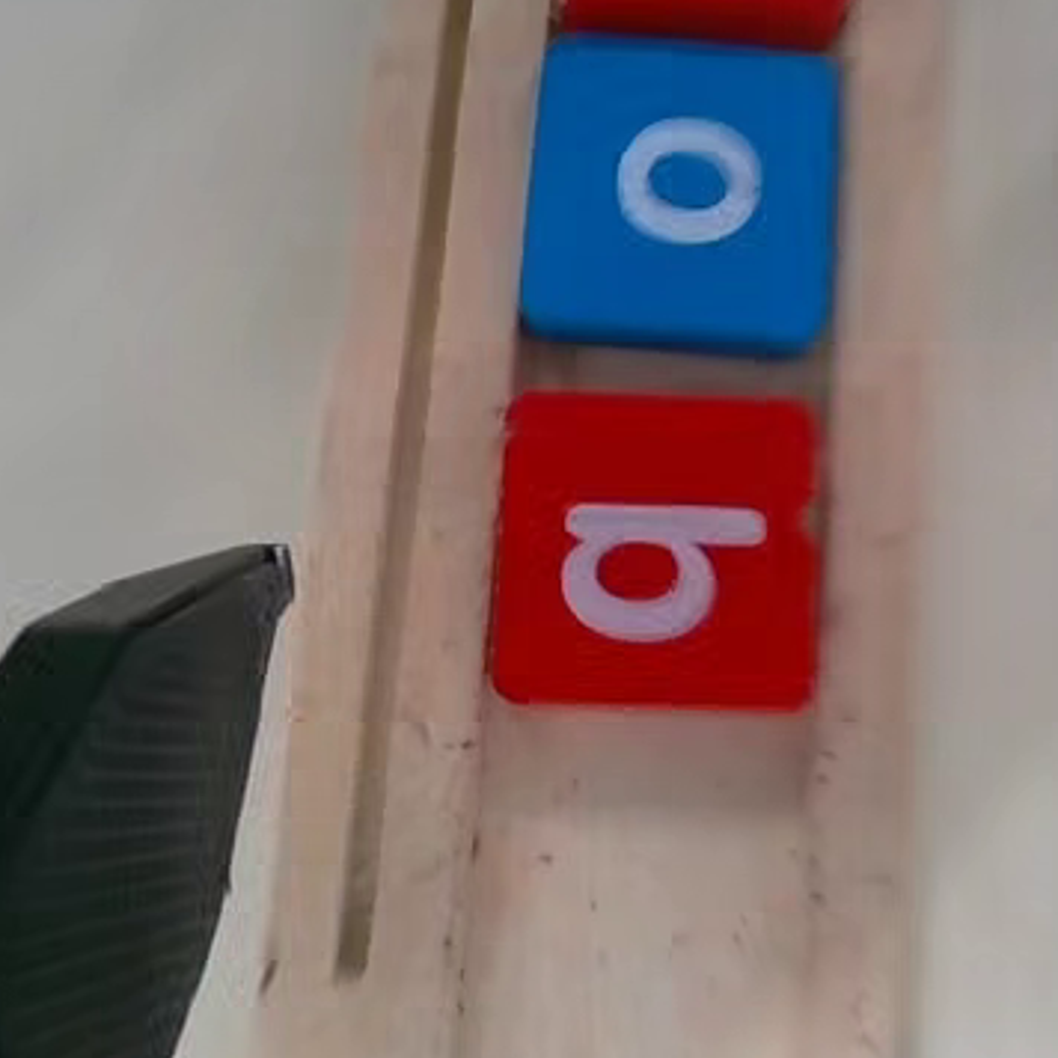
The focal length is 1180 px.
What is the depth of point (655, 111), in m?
0.128
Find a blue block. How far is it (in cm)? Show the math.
Pixel: (682, 194)
Endpoints: (529, 183), (834, 208)
Size in pixels = √((834 − 529)² + (208 − 183)²) = 306 px
Actual size ≈ 3.3 cm
Depth = focal length × actual size / size in pixels = 1180 × 3.3 / 306 = 12.7 cm
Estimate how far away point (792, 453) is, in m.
0.120
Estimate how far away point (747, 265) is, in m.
0.125
